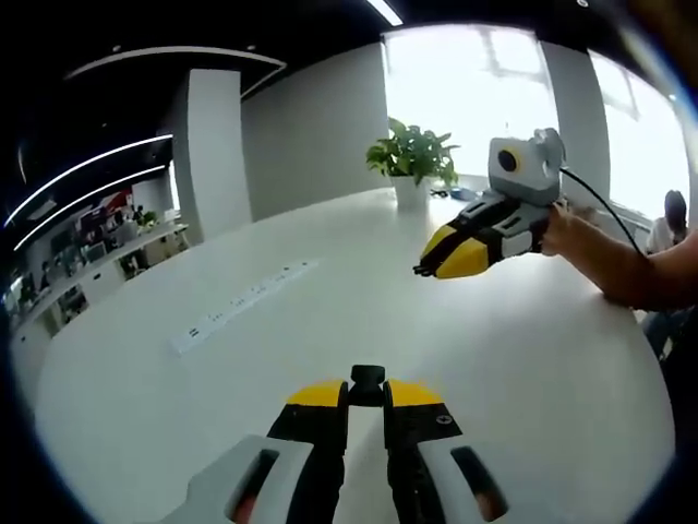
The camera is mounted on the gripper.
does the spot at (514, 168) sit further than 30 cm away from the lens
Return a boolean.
False
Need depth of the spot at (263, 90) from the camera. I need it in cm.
Roughly 224.7 cm
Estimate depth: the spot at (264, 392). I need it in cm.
Roughly 17.2 cm
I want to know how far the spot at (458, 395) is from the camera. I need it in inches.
Roughly 6.1 in
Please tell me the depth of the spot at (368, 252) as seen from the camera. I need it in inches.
Roughly 17.9 in
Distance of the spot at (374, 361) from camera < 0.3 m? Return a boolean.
True
